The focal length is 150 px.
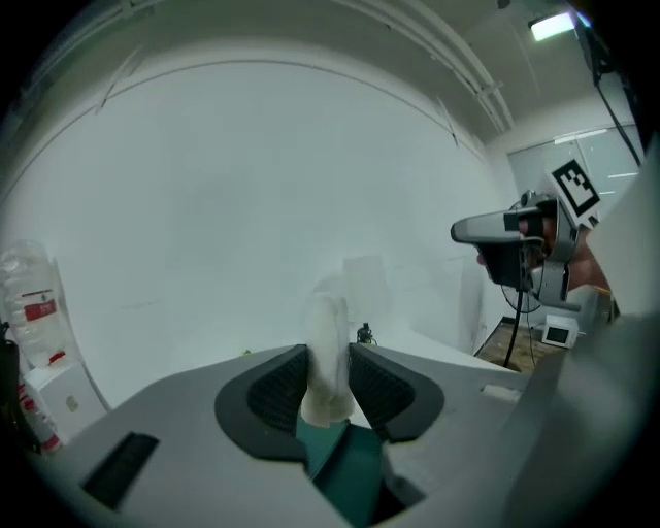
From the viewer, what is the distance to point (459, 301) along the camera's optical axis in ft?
2.48

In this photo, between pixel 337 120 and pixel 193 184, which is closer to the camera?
pixel 193 184

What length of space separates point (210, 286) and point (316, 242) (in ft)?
1.20

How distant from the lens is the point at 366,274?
525 millimetres

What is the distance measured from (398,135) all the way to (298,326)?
1.07 m

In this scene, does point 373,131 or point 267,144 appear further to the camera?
point 373,131

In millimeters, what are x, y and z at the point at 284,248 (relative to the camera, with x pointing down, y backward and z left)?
(-54, -487, 146)

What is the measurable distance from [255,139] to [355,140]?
1.373ft

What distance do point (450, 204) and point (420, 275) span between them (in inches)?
22.71

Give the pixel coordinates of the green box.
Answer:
(347, 469)

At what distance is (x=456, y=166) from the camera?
0.91 meters

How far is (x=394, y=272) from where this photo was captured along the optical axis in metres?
0.63

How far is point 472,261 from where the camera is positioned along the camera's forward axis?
2.739ft

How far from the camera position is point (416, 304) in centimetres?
66.1

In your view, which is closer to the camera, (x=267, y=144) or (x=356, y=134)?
(x=267, y=144)

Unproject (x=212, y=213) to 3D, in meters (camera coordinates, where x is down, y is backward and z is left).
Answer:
(-0.158, -0.406, 0.362)

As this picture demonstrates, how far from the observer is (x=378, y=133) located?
0.63 meters

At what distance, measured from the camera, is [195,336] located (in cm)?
38.0
